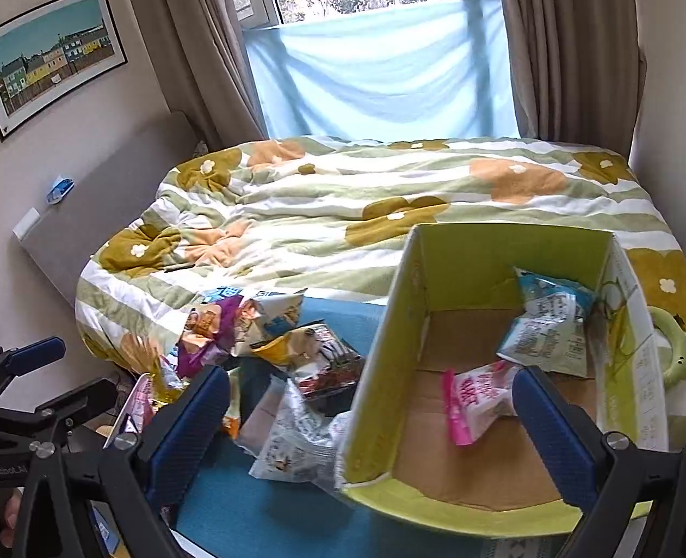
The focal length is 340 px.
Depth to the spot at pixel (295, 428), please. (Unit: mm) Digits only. 282
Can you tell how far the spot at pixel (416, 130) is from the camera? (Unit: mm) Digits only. 1358
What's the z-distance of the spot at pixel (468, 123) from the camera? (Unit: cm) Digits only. 126.7
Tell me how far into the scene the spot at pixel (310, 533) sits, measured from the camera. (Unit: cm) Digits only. 26.2
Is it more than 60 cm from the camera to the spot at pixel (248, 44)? Yes
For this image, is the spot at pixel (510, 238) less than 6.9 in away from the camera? No
